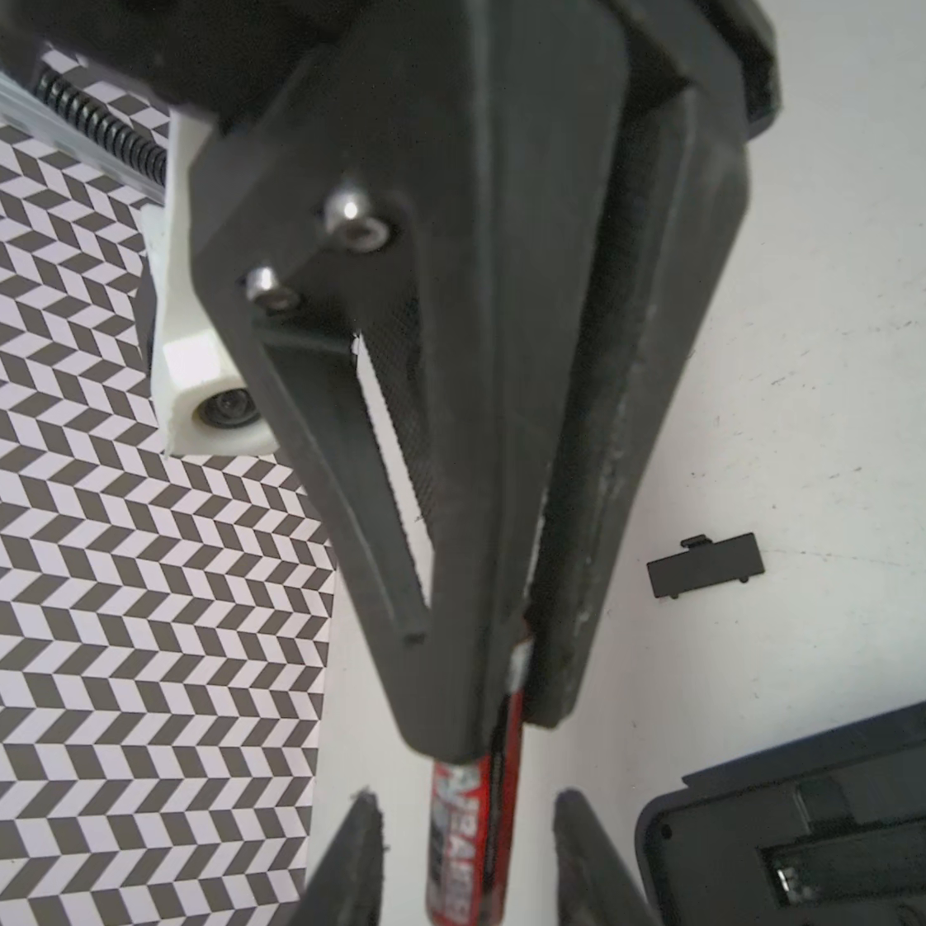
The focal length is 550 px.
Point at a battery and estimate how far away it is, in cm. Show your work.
Pixel: (460, 852)
Edge pixels: (432, 782), (516, 790)
Apparent size = √((516 − 432)² + (790 − 782)²) = 84 px
Physical size ≈ 1.3 cm
Distance from the camera = focal length × physical size ÷ apparent size = 550 × 1.3 ÷ 84 = 8.5 cm
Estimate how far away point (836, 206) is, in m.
0.237
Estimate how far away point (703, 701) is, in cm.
23.8
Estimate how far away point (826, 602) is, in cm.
21.2
